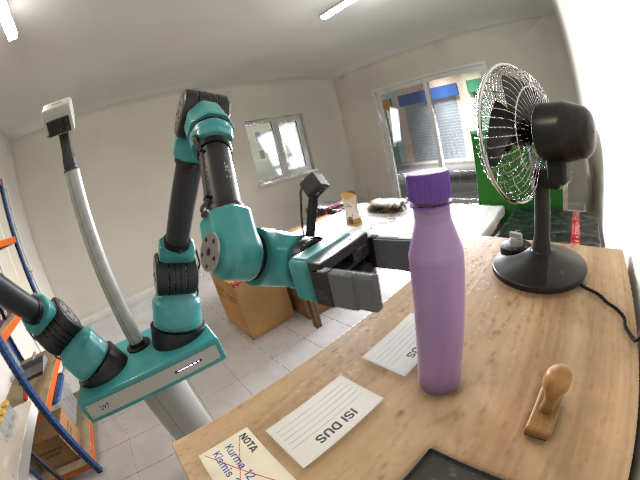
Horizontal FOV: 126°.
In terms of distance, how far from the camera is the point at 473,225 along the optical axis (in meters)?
1.32

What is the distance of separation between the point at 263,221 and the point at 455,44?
13.695ft

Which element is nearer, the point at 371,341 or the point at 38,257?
the point at 371,341

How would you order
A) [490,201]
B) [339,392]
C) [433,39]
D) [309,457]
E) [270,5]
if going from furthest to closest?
[433,39], [270,5], [490,201], [339,392], [309,457]

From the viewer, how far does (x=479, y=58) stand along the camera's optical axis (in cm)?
316.9

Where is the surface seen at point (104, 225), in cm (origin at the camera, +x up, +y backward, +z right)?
(19.1, -309.5, -284.0)

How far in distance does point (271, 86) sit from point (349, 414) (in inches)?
202.97

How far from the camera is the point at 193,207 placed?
677mm

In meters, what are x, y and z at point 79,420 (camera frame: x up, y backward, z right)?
(-1.227, -1.214, -1.636)

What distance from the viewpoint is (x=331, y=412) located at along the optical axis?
30.4cm

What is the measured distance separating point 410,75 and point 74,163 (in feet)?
15.91

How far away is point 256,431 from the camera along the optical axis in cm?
29.4

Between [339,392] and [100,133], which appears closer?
[339,392]

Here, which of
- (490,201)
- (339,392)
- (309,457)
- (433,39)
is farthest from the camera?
(433,39)

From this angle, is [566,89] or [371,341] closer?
[371,341]

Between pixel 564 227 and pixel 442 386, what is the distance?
1.27 m

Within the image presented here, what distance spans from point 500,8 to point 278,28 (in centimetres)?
266.8

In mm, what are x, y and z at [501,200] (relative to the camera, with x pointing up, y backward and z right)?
(239, -1514, 1100)

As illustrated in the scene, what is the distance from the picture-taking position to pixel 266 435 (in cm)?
28.6

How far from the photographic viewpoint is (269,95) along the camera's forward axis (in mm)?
4497

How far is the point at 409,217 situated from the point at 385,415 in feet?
5.02

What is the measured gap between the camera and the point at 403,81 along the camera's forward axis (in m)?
4.26

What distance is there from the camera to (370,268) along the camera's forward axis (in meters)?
0.37
